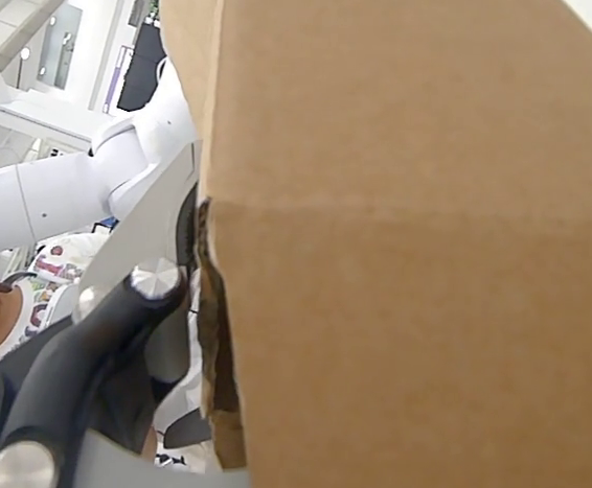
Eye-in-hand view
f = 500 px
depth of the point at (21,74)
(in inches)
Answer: That's 217.7 inches.
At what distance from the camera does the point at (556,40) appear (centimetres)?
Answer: That's 10.0 centimetres.
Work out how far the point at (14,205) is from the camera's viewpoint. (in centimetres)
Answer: It's roughly 49.1 centimetres from the lens.
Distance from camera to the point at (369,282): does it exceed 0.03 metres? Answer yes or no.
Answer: yes
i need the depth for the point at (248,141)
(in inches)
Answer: 2.8 inches or so.
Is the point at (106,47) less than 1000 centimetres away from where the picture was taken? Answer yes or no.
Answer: yes
